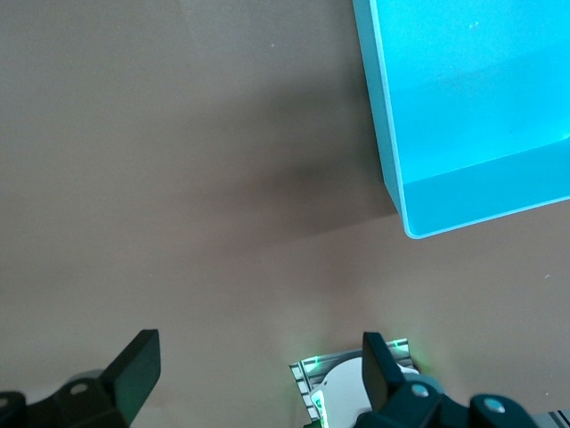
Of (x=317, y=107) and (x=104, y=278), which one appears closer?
(x=317, y=107)

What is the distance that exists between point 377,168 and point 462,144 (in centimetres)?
10.0

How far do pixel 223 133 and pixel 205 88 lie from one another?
0.049m

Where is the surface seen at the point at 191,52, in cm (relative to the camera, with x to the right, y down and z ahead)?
(-9.6, -16.3, 34.1)

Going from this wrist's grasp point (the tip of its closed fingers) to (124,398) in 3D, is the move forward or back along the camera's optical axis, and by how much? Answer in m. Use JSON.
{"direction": "back", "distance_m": 0.047}

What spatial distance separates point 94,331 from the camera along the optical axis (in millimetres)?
516

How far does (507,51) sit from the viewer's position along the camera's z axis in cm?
35.1

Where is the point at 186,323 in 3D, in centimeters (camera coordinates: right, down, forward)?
(-15.1, 16.2, 51.6)

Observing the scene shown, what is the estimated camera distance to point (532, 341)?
56.7cm

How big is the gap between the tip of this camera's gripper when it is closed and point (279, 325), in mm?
378

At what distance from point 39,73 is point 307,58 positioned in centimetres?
27.1

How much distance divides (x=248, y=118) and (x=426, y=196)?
21.4cm

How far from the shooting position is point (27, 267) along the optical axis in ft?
1.497

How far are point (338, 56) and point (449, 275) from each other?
1.105ft

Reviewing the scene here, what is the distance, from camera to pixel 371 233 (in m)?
0.452

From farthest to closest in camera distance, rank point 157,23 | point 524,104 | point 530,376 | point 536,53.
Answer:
1. point 530,376
2. point 524,104
3. point 536,53
4. point 157,23

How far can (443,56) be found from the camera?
352mm

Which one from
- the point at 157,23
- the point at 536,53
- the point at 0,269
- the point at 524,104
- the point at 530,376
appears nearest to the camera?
the point at 157,23

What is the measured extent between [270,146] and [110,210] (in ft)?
0.697

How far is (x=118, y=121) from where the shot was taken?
14.59 inches

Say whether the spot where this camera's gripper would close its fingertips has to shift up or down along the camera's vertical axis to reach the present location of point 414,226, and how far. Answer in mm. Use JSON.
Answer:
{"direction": "up", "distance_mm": 48}

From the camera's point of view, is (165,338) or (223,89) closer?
(223,89)

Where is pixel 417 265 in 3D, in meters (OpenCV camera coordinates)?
(0.182, 0.070, 0.481)

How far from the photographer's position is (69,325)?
1.671 feet

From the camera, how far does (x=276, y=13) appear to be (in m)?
0.328

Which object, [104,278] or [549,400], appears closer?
[104,278]

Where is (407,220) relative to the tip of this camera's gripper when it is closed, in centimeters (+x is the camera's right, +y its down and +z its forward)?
(12.6, -5.5, 16.5)
